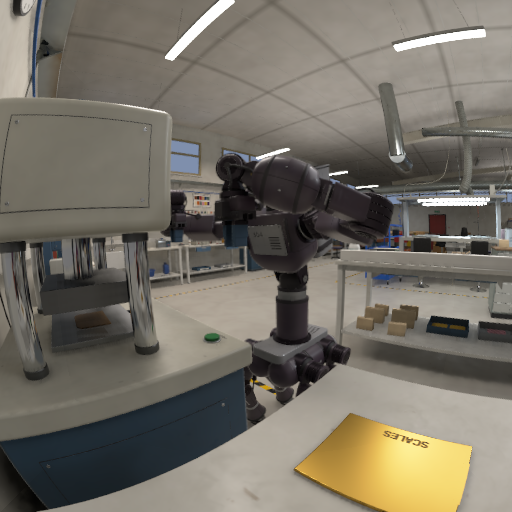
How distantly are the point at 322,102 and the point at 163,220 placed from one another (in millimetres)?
6040

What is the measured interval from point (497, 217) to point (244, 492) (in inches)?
244.02

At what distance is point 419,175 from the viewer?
37.741ft

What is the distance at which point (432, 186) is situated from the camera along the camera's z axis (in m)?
7.214

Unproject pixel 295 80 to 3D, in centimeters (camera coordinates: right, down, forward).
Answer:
(78.6, -349.4, 419.4)

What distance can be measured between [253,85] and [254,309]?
14.219 feet

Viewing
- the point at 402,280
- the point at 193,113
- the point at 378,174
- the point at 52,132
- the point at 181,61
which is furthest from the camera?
the point at 378,174

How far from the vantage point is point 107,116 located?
392mm

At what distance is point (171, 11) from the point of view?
2.126 m

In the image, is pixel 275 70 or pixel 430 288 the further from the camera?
pixel 430 288

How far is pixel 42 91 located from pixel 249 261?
21.229ft

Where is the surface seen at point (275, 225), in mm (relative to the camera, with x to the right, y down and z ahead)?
(77, -121, 1004)

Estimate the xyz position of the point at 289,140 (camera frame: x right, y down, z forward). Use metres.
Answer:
(1.112, -3.834, 7.811)

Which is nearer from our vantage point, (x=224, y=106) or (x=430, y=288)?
(x=430, y=288)

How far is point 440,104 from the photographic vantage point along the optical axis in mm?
4168

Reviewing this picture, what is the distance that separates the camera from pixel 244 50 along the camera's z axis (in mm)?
3226

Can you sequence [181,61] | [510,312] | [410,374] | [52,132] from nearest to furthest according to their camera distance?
[52,132], [410,374], [510,312], [181,61]

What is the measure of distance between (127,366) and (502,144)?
35.174ft

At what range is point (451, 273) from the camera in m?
1.422

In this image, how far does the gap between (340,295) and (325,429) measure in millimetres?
1957

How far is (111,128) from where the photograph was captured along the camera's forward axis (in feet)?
1.316

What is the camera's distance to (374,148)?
811.9 cm

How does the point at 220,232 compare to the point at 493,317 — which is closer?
the point at 220,232
